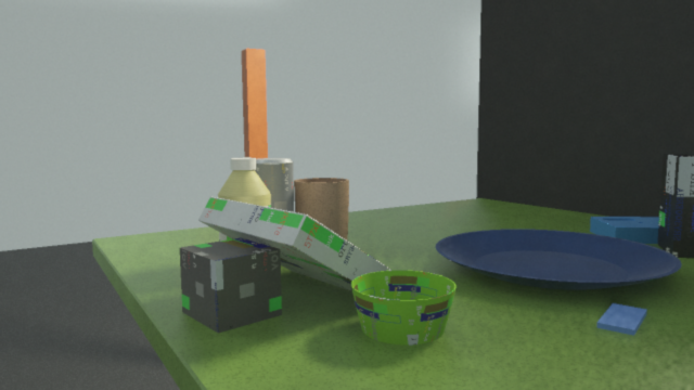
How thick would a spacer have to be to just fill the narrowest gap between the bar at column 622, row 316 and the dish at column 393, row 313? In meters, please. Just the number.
0.128

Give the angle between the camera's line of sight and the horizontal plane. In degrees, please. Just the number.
7

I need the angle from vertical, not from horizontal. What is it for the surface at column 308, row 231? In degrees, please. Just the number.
0

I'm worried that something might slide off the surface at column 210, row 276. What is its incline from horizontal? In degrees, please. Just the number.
90

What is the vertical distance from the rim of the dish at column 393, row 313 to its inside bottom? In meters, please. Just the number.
0.035

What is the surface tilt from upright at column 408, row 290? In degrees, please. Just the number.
13

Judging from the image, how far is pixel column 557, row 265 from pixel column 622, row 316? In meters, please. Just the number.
0.181

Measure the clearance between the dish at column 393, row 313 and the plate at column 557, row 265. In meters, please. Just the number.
0.093

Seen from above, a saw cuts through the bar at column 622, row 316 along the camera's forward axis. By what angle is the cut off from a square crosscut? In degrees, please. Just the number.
52

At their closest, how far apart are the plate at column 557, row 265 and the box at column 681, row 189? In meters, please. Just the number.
0.059

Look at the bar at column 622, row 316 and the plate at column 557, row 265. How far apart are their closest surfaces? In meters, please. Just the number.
0.019

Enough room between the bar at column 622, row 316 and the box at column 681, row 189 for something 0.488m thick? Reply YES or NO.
NO

